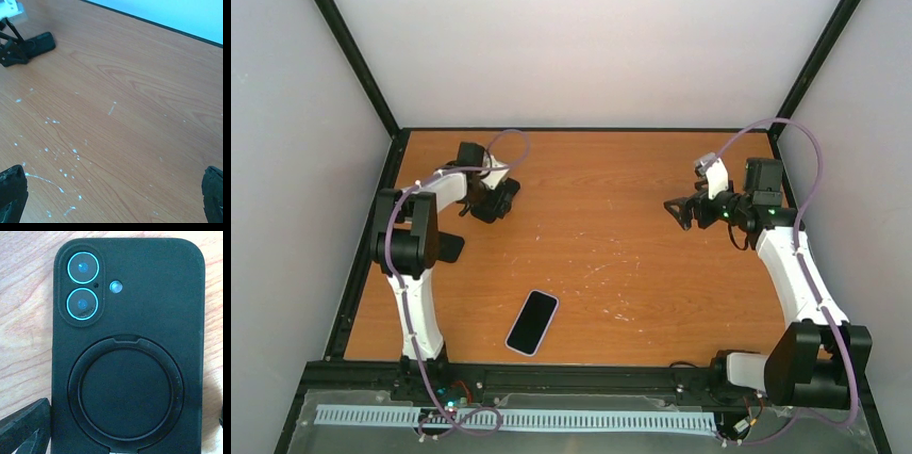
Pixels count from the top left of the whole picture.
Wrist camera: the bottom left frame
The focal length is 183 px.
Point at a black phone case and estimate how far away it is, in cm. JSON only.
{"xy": [140, 309], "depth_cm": 8.6}
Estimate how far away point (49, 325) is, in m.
0.102
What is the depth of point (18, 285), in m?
0.103
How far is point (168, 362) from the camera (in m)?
0.085
